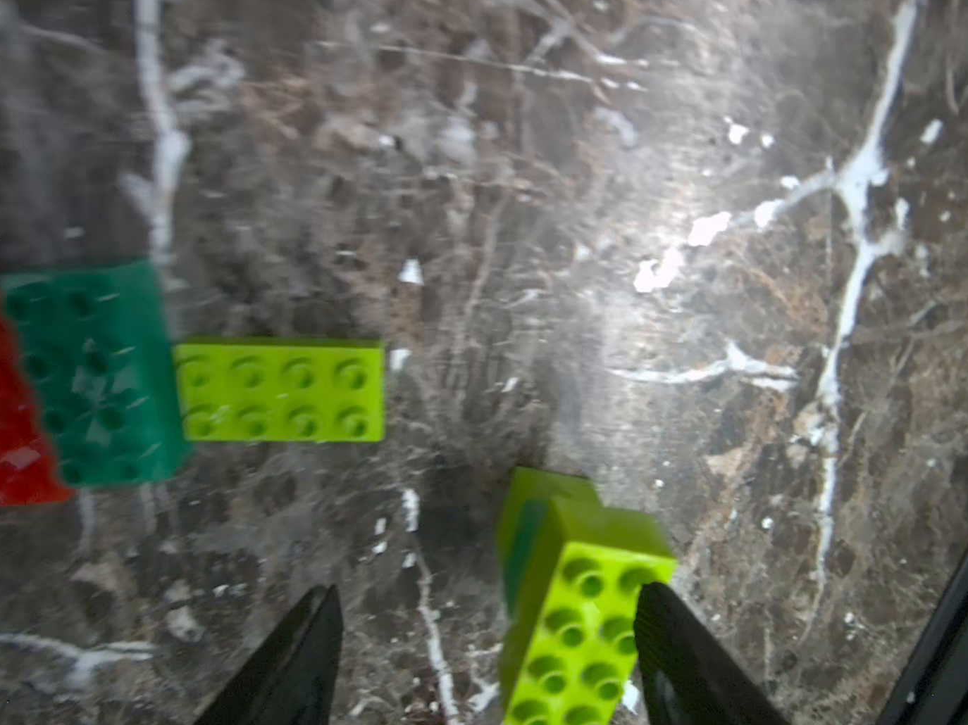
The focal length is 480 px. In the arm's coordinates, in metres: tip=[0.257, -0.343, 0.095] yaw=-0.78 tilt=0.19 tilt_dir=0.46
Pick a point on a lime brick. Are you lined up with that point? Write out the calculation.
Lime brick: at (569, 654)
Going straight down, the gripper lands at: (466, 416)
Offset right in the picture ~ 0.026 m
Offset up in the picture ~ -0.042 m
Picture right, in the arm's axes = (cos(yaw), sin(yaw)) = (cos(-0.78), sin(-0.78)) = (0.711, -0.703)
Picture up, in the arm's axes = (-sin(yaw), cos(yaw)) = (0.703, 0.711)
Move = offset right * picture right + offset up * picture up = 0.026 * (0.711, -0.703) + (-0.042) * (0.703, 0.711) = (-0.011, -0.048) m
New position = tip + move = (0.257, -0.343) + (-0.011, -0.048) = (0.246, -0.391) m
Distance to move = sqrt((-0.011)**2 + (-0.048)**2) = 0.049 m
Lined up (within 0.02 m)? 0.049 >= 0.02, so no
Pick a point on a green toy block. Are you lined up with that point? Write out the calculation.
Green toy block: at (282, 391)
Going straight down, the gripper lands at: (466, 416)
Offset right in the picture ~ -0.060 m
Offset up in the picture ~ 0.017 m
Picture right, in the arm's axes = (cos(yaw), sin(yaw)) = (cos(-0.78), sin(-0.78)) = (0.711, -0.703)
Picture up, in the arm's axes = (-sin(yaw), cos(yaw)) = (0.703, 0.711)
Move = offset right * picture right + offset up * picture up = -0.060 * (0.711, -0.703) + 0.017 * (0.703, 0.711) = (-0.031, 0.054) m
New position = tip + move = (0.257, -0.343) + (-0.031, 0.054) = (0.226, -0.289) m
Distance to move = sqrt((-0.031)**2 + 0.054**2) = 0.062 m
Lined up (within 0.02 m)? 0.062 >= 0.02, so no
